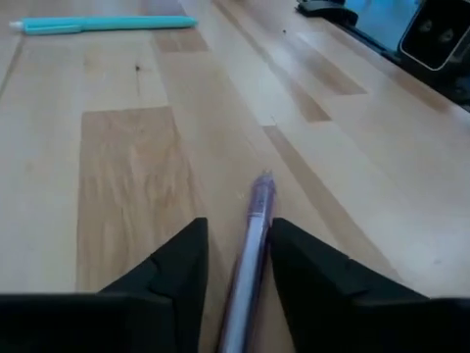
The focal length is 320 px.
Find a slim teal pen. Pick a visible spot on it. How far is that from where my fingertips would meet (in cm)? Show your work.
Where the fingertips would meet: pixel (242, 235), depth ≈ 11.0 cm
Slim teal pen: pixel (41, 25), depth ≈ 22.4 cm
Ahead = object depth - fingertip depth = 22.4 - 11.0 = 11.4 cm
Right of the fingertips ≈ -13.2 cm
Down from the fingertips ≈ -12.9 cm
Total distance = sqrt(ahead^2 + right^2 + down^2) = sqrt(11.4^2 + (-13.2)^2 + (-12.9)^2) = 21.7 cm
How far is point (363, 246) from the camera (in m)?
0.115
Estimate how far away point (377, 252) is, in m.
0.114
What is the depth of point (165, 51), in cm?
22.6
